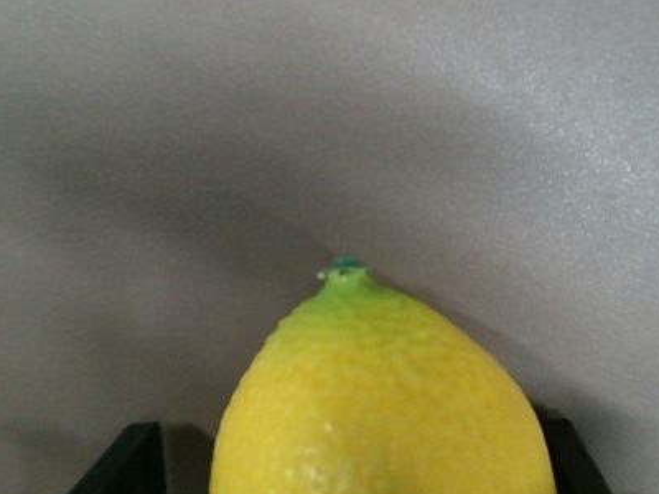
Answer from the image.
Tell me the distance from the viewpoint to the spot at (x=585, y=172). Answer in cm. 13.2
Estimate the distance that separates the spot at (x=327, y=236) and the spot at (x=180, y=144). Answer in cm. 3.8
Is the camera closer to the spot at (x=327, y=236) than to the spot at (x=514, y=461)? No.
Please tell me the depth of the spot at (x=399, y=226) as seen from the camera. Answer in cm. 14.0
Measure how far the spot at (x=514, y=461) and the spot at (x=585, y=172) are from each other. Answer in cm. 6.2
From this vantage point, how far off is the spot at (x=236, y=25)? Answer in cm. 13.7
